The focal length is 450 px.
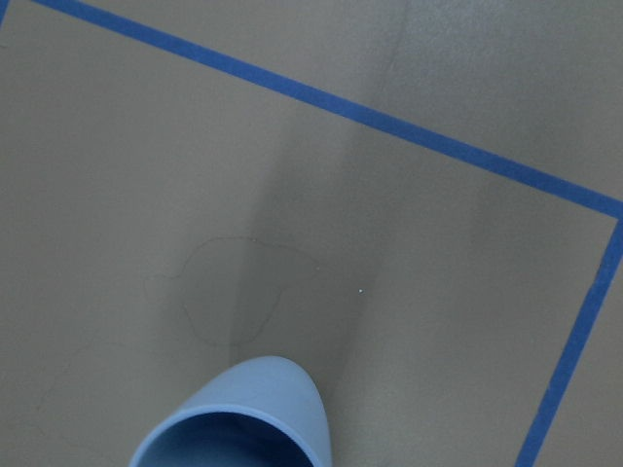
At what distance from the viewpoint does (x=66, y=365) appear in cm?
27.1

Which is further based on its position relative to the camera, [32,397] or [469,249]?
[32,397]

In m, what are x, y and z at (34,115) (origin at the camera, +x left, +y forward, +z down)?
(0.165, 0.266, -0.069)

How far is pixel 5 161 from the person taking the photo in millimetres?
269

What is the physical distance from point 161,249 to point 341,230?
106 mm

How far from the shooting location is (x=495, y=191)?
0.808 ft

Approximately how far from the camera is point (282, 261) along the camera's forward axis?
258 millimetres

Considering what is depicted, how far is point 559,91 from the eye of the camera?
24.1 cm

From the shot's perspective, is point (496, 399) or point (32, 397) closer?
point (496, 399)

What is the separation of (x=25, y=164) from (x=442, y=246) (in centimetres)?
24.9

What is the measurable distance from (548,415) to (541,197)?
0.12 metres

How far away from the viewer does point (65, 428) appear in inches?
10.76

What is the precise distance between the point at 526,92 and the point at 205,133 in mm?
179

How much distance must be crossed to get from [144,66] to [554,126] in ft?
0.76

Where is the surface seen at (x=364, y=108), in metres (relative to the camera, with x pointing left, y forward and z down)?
(-0.029, 0.250, -0.069)

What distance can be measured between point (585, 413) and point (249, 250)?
20.8 centimetres

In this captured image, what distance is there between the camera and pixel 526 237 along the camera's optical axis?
9.69 inches

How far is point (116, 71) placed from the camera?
10.29 inches

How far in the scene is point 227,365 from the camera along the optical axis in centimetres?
26.3

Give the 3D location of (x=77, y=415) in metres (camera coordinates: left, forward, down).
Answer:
(0.143, 0.272, 0.112)

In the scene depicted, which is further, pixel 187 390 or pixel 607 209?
pixel 187 390
